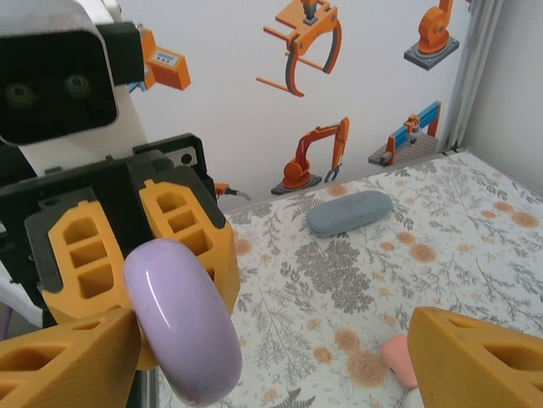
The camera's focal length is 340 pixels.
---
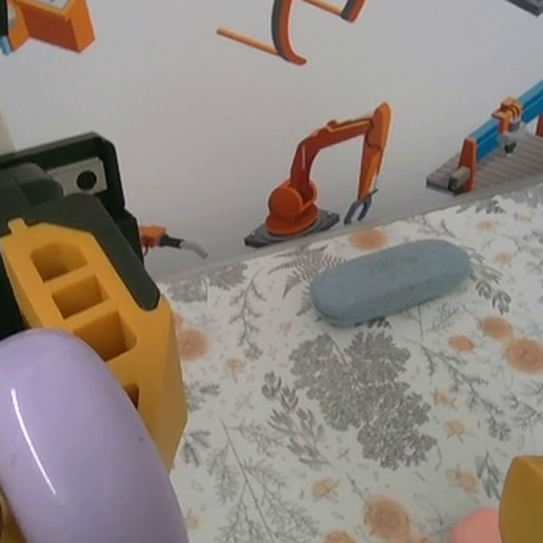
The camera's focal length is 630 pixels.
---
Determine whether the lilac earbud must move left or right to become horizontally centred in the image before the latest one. right
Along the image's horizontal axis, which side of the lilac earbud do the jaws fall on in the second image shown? right
